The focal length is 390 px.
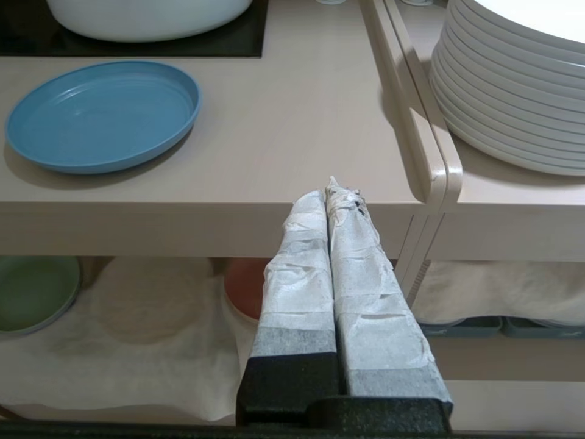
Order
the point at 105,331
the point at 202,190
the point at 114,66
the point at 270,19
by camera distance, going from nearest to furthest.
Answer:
the point at 202,190 < the point at 114,66 < the point at 270,19 < the point at 105,331

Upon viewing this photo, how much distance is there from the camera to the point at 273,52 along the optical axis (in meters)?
0.527

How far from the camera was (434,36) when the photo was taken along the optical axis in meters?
0.571

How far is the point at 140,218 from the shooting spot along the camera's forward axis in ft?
1.181

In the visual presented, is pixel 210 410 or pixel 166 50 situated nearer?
pixel 166 50

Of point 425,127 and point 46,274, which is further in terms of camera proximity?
point 46,274

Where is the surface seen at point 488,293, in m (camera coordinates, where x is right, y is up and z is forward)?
(0.332, -0.125, 0.658)

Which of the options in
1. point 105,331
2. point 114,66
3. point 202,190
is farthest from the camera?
point 105,331

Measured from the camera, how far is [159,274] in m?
0.791

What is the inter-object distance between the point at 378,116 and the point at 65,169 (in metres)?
0.318

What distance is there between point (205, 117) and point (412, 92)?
22.6 cm

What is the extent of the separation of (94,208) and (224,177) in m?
0.118

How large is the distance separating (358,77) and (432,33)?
0.609ft

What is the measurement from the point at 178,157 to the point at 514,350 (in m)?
0.731

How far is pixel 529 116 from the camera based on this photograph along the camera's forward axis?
0.339 meters

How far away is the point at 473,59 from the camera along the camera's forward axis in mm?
354

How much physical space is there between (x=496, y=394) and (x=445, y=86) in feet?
2.170

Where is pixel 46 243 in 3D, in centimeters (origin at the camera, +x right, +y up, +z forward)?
(-24.5, -2.4, 38.8)

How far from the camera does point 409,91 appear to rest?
1.386ft

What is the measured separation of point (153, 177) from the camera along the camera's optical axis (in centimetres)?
36.6

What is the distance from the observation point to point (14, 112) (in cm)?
40.2

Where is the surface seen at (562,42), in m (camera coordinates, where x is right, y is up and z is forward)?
(0.205, 0.134, 0.294)
